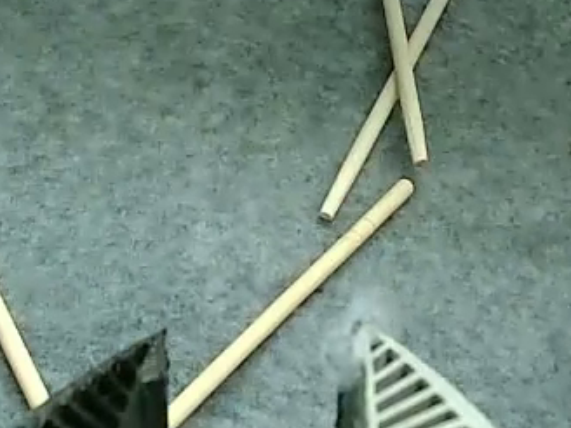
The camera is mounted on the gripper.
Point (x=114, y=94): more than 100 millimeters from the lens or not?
yep
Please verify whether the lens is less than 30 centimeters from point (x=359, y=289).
yep
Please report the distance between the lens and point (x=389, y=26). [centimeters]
The camera is 26.6 centimeters from point (x=389, y=26).
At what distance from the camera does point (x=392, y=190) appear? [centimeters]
Its depth is about 24.0 centimeters.
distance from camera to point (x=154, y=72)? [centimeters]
Close to 25.5 centimeters.
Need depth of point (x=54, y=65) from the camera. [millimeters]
Around 252 millimeters.
